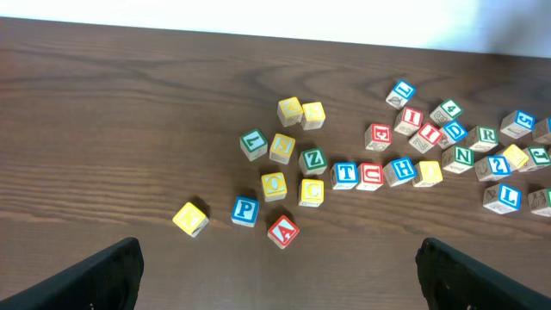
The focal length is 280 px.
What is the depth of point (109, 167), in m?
0.398
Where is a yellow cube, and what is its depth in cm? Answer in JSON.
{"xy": [274, 186], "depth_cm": 37.3}
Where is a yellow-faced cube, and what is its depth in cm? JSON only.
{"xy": [311, 189], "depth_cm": 37.5}
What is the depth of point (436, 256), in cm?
8.5
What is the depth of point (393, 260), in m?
0.376
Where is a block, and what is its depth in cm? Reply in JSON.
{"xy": [502, 201], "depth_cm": 38.9}
